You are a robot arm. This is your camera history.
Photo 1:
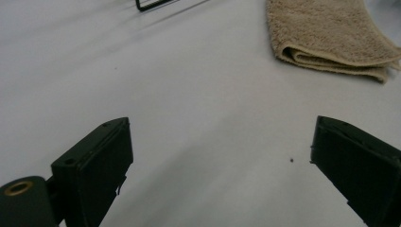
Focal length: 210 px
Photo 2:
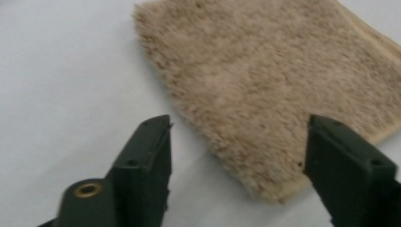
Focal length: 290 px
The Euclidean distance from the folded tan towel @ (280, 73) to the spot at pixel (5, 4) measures 17.3 cm.
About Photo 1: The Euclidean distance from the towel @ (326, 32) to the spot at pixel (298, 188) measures 16.9 cm.
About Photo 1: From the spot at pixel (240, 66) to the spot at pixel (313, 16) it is 11.7 cm.
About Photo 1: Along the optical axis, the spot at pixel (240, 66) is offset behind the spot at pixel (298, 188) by 5.6 cm.
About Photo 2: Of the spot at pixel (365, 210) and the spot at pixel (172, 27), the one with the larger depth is the spot at pixel (172, 27).
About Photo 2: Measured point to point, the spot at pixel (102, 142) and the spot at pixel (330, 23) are 14.7 cm apart.
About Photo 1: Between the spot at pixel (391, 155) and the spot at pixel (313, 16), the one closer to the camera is the spot at pixel (391, 155).
